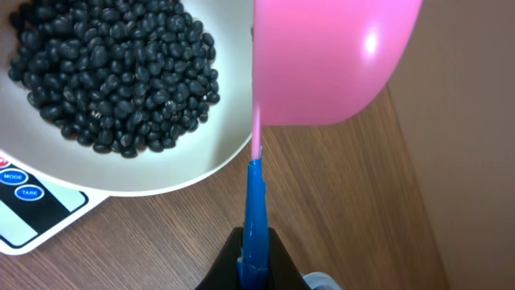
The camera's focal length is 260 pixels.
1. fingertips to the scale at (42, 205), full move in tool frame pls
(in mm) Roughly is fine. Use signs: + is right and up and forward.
(-150, -43, +74)
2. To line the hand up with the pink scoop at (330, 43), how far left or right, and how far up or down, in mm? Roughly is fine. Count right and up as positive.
(+23, +66)
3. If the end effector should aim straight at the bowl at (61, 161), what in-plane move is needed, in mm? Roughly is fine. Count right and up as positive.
(-101, +7)
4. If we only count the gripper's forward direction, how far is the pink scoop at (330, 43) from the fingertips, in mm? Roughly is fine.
12
